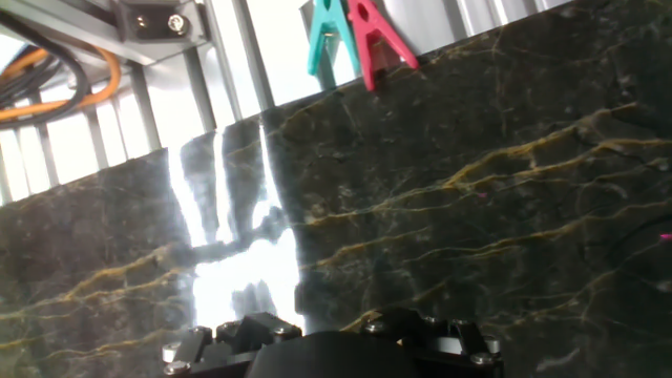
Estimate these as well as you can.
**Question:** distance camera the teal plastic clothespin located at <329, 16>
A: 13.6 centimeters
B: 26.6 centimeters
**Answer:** B

